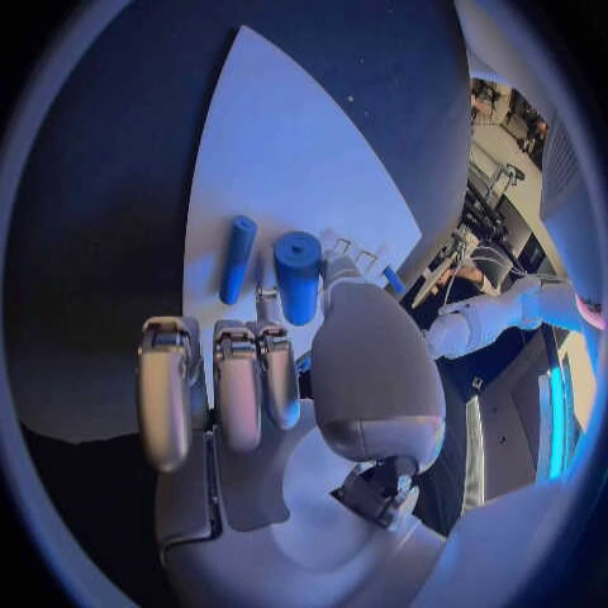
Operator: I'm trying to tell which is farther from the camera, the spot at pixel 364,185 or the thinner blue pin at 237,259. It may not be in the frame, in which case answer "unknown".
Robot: spot at pixel 364,185
